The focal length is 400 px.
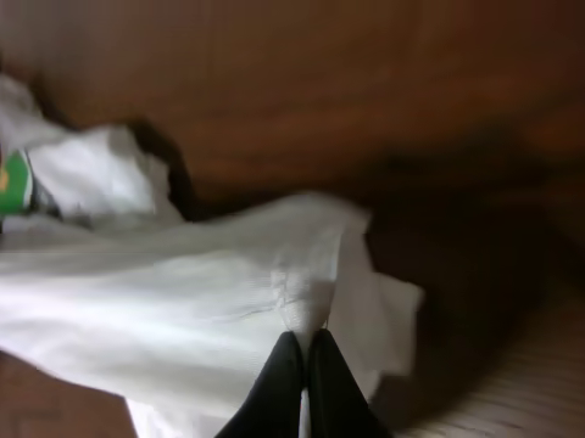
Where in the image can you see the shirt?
(163, 303)

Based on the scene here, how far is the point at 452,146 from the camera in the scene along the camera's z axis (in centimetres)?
15.8

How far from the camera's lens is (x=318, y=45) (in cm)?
20.4

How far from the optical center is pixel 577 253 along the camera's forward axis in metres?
0.129

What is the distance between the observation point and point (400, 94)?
0.174 metres

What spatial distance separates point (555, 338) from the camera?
0.131 metres

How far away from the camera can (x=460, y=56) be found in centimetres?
15.9

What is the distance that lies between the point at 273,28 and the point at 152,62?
0.386 ft

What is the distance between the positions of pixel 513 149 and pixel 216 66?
184 mm

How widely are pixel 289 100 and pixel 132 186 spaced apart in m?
0.118

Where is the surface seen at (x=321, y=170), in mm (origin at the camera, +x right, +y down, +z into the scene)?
(14, -24, 196)

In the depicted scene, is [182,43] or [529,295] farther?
[182,43]

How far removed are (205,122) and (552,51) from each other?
0.618 feet

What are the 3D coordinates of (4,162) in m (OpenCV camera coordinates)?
(-0.259, -0.051, 0.362)

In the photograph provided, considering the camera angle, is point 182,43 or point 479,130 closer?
point 479,130

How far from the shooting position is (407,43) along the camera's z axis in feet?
0.569

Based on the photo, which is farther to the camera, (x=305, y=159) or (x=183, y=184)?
(x=183, y=184)

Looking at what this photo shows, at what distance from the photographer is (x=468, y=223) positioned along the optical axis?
151mm
